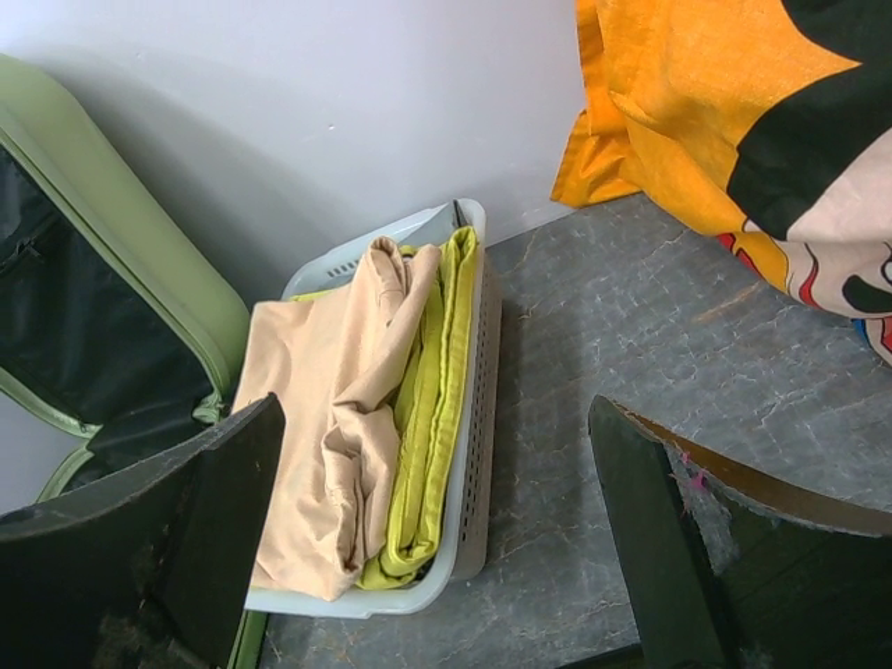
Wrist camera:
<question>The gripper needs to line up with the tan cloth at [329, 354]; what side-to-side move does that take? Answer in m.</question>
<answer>0.096 meters to the left</answer>
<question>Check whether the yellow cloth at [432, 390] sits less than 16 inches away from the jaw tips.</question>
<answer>yes</answer>
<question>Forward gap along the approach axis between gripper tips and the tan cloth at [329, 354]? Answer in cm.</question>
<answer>roughly 21.7 centimeters</answer>
